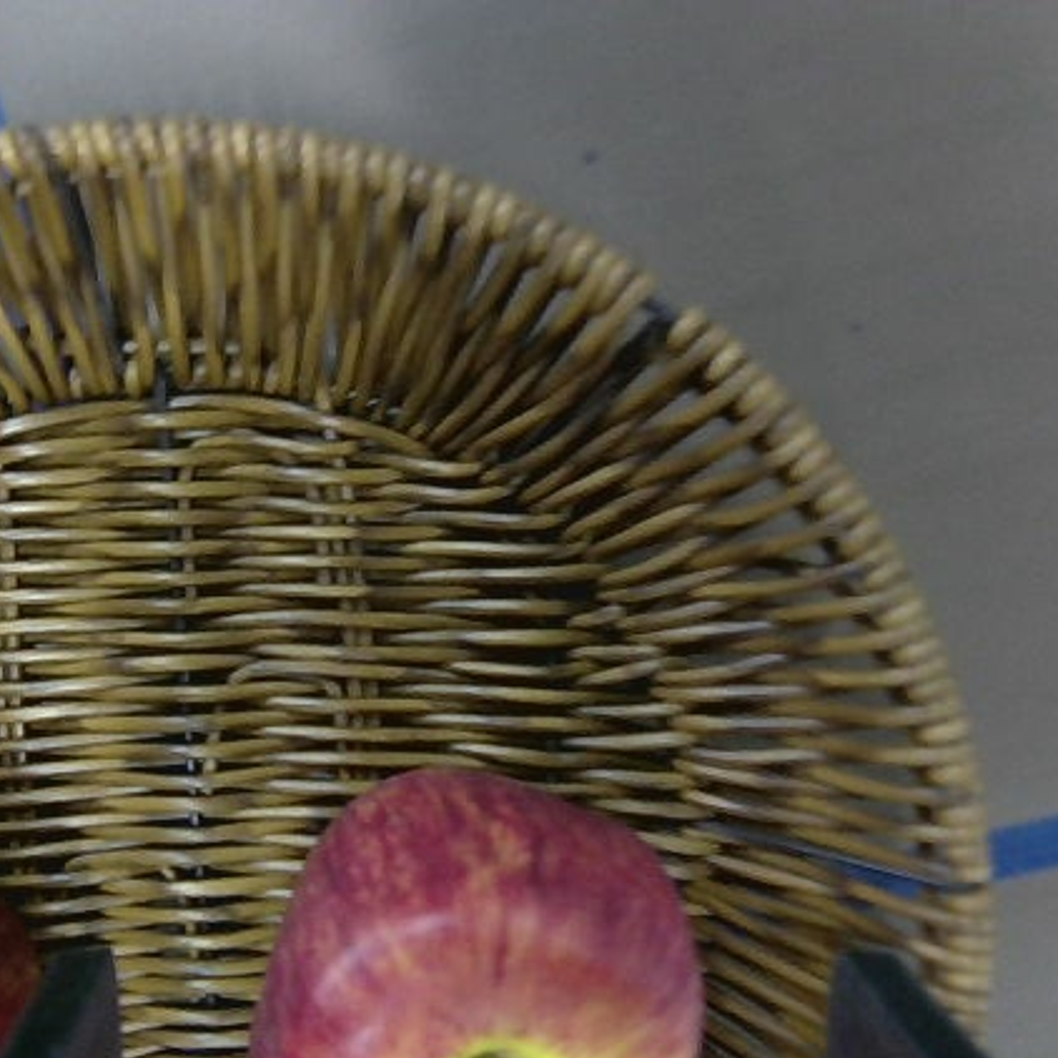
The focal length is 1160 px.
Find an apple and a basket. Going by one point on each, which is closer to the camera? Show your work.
Apple: pixel (477, 1029), depth ≈ 14.1 cm
Basket: pixel (76, 500), depth ≈ 19.5 cm
Depths: 14.1 < 19.5
Answer: apple
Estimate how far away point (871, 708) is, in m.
0.178
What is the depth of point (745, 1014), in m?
0.195
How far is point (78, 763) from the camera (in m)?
0.203
